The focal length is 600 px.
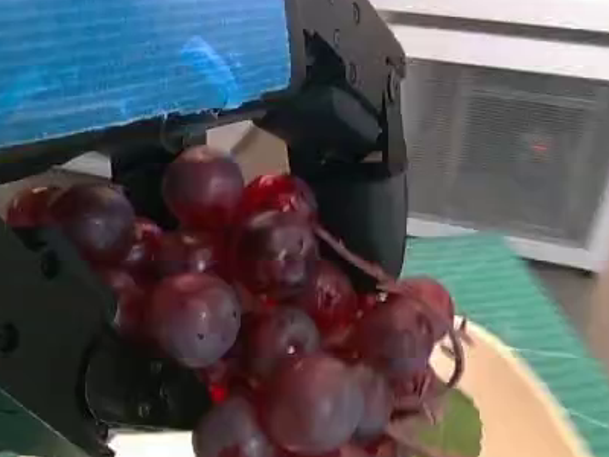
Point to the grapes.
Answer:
(274, 349)

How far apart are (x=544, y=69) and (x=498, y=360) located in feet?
3.217

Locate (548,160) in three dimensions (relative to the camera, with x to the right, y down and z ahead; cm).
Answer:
(62.8, -17.5, 154.4)

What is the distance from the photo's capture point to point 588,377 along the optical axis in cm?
36.3

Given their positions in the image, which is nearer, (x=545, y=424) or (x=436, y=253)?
(x=545, y=424)

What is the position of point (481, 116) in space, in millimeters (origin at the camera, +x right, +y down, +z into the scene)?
(437, -277, 1478)

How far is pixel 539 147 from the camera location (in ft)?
4.995

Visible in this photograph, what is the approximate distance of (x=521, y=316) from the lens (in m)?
0.409

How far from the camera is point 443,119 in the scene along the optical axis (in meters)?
1.486

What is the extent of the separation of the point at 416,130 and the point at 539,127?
0.304m

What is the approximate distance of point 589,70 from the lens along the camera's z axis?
1.117 meters

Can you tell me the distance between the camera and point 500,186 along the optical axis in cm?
160.0

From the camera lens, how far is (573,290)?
5.283 ft

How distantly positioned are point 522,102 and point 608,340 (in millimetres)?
609

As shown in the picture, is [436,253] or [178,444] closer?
[178,444]

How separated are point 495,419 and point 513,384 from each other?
0.067 feet

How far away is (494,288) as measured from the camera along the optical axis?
1.423 feet
